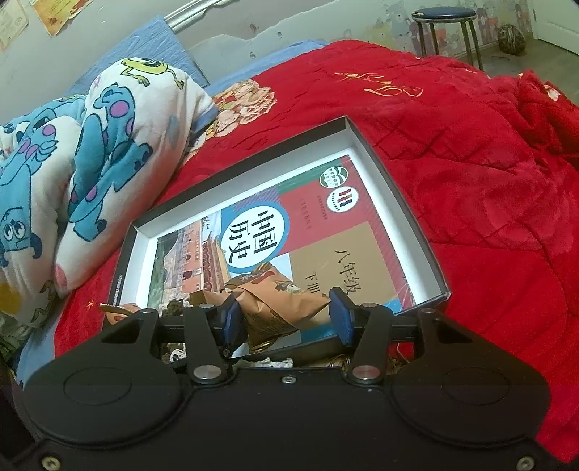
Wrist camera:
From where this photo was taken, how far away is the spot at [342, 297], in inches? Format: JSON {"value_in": 4.4}
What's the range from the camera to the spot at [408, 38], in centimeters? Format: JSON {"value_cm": 107.8}
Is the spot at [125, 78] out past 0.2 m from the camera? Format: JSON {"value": true}
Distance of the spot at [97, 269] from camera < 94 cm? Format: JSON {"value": true}
